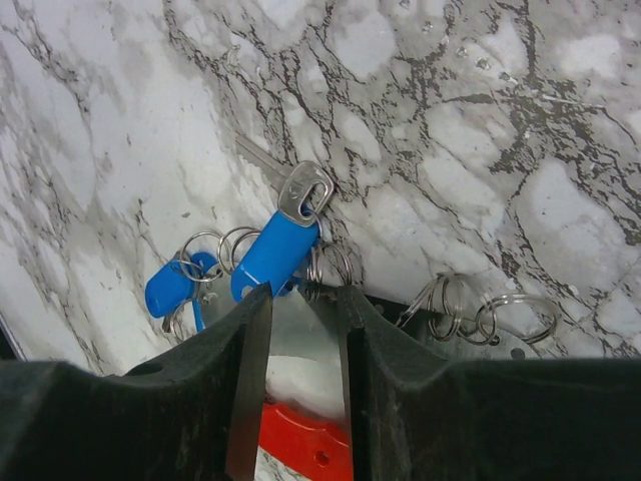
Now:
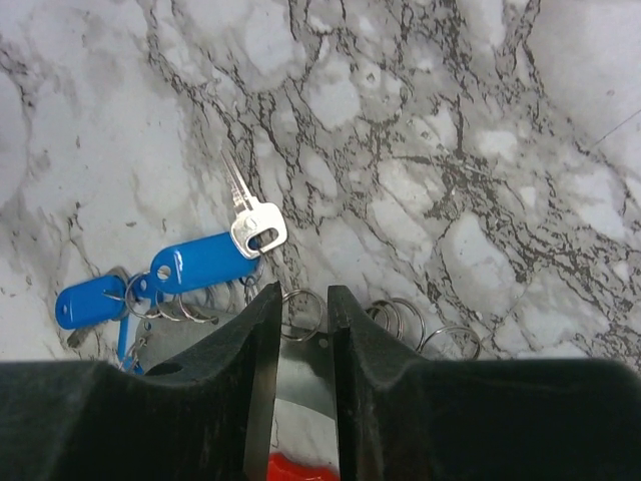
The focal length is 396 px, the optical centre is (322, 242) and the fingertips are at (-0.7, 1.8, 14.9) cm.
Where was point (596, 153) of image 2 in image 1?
out of view
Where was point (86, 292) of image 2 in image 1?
[161, 283]
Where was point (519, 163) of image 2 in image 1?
[625, 79]
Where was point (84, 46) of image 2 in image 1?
[114, 40]
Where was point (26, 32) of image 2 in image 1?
[68, 38]
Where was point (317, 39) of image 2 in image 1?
out of view
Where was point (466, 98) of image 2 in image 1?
[537, 0]
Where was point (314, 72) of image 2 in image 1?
[337, 11]
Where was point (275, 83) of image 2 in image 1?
[296, 36]
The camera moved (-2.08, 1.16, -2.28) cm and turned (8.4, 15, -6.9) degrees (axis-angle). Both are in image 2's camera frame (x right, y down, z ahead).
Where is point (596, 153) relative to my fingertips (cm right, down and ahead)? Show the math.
In image 1: out of view, so can't triangulate
Estimated depth ≈ 14.3 cm
Right of the camera ≈ 10.1 cm
Down from the camera ≈ -3.2 cm
From the fingertips = (right, down, depth) - fingertips = (10.1, -3.2, 14.3) - (-0.7, 1.8, 14.9) = (10.8, -5.0, -0.6) cm
Between the fingers? no
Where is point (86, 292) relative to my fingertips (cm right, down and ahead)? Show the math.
In image 1: (161, 283)
Lens distortion: small
With the camera's turn undone = (161, 283) rotated by (-8.4, -15, 6.9) degrees = (7, 324)
Shift in x = 7 - 86 = -79 px
Pixels from centre = 7 - 322 = -315 px
Depth = (focal length · move right - pixels from centre · move ahead) / shift = (396 · (-2.08) - (-315) · (-2.28)) / (-79) = (-823.68 - 718.2) / (-79) = -1541.88 / (-79) = 19.5 cm
Right of the camera ≈ -11.8 cm
Down from the camera ≈ 2.5 cm
From the fingertips = (right, down, depth) - fingertips = (-11.8, 2.5, 19.5) - (-0.7, 1.8, 14.9) = (-11.1, 0.7, 4.6) cm
Between the fingers? no
